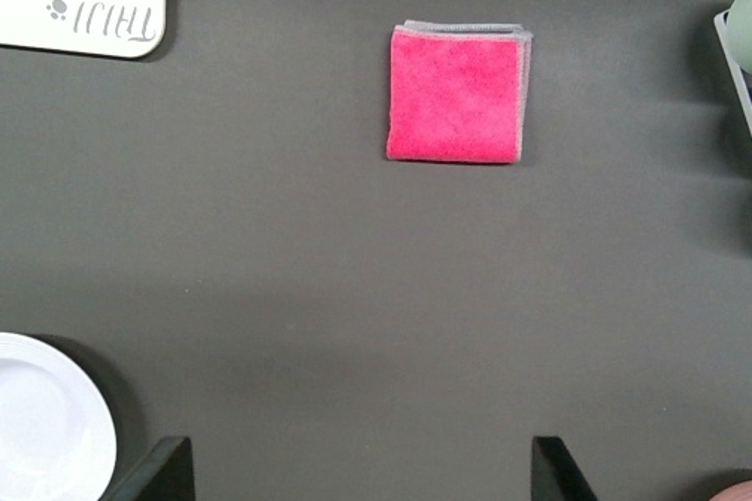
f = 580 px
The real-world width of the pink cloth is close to 120 millimeters.
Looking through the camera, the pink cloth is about 507 millimeters away.
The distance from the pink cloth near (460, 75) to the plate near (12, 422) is 588 millimeters.
